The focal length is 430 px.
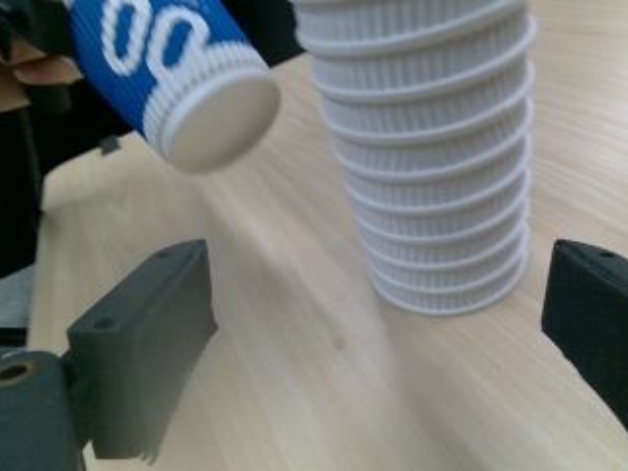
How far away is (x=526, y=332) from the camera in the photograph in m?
0.171

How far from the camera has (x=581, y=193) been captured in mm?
221

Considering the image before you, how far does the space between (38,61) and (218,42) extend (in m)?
0.150

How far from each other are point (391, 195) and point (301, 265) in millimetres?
101

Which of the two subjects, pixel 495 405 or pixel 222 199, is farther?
pixel 222 199

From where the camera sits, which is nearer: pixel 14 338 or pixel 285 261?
pixel 285 261

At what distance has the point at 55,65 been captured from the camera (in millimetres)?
252

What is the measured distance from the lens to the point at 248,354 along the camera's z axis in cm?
20.6

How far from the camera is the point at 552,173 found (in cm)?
23.9

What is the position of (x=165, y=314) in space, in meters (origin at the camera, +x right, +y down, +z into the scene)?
(-0.026, 0.014, 0.077)

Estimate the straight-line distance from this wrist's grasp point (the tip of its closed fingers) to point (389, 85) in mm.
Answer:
54

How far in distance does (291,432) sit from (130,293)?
11.9cm

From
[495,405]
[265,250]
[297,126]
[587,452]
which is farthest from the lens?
[297,126]

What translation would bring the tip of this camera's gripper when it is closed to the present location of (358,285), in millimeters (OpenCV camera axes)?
(8, 19, 108)

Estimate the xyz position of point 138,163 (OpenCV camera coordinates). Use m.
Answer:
(-0.170, -0.070, 0.423)

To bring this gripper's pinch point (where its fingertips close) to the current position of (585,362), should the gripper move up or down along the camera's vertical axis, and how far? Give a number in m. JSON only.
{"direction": "down", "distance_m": 0.019}

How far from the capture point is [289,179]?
31.9 centimetres

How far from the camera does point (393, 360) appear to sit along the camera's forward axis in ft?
0.593

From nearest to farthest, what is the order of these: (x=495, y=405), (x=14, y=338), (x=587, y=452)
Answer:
1. (x=587, y=452)
2. (x=495, y=405)
3. (x=14, y=338)

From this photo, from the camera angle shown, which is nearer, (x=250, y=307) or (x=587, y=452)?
(x=587, y=452)

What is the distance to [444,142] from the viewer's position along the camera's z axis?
135 mm

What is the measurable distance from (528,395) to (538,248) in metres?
0.079

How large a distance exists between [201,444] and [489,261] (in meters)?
0.141

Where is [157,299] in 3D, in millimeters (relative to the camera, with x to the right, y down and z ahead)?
(-27, 11, 76)

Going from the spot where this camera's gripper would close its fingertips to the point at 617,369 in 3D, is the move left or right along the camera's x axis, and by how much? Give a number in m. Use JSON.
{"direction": "right", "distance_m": 0.039}

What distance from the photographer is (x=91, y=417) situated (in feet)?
0.223

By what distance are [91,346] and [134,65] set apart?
13.1 centimetres
